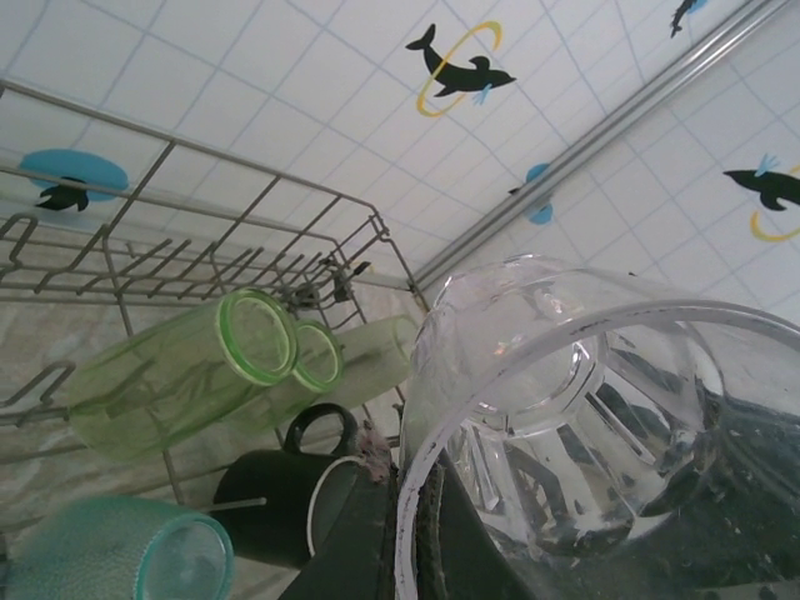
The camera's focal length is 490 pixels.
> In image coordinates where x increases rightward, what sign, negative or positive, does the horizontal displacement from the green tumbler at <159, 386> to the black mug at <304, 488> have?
Positive
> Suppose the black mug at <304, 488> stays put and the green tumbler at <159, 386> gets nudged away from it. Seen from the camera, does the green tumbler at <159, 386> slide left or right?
Left
